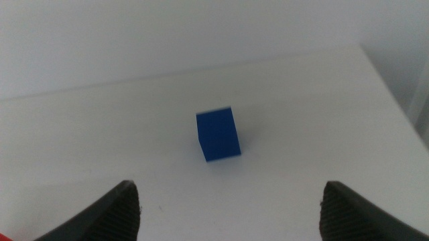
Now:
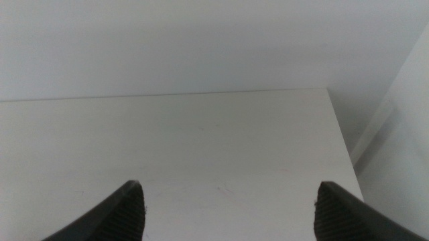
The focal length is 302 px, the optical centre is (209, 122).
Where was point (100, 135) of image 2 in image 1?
[111, 113]
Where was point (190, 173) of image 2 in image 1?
hidden
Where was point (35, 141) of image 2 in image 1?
[45, 126]
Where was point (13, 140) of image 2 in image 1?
[23, 128]
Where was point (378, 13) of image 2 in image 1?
out of view
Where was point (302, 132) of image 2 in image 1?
[339, 82]
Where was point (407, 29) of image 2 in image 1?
out of view
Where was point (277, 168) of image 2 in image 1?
[312, 120]
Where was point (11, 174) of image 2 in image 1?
[18, 158]
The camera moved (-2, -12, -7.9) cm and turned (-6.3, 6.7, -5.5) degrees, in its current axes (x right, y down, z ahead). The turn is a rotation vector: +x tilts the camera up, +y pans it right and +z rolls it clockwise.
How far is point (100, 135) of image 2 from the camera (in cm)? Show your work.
In image 1: (111, 113)
Lens distortion: small
With the camera's turn undone = (111, 113) rotated by (6.3, -6.7, 5.5) degrees = (72, 67)
Parallax in y = 67 - 135 = -68 px
Pixels from centre = 67 - 122 = -55 px
Depth = (focal length * move down - pixels from centre * move ahead) / parallax = (302 * (-12) - (-55) * (-7.9)) / (-68) = (-3624 - 434.5) / (-68) = -4058.5 / (-68) = 59.7 cm
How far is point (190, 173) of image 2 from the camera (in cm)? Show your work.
In image 1: hidden, so can't triangulate
Depth by eye ~ 52.9 cm
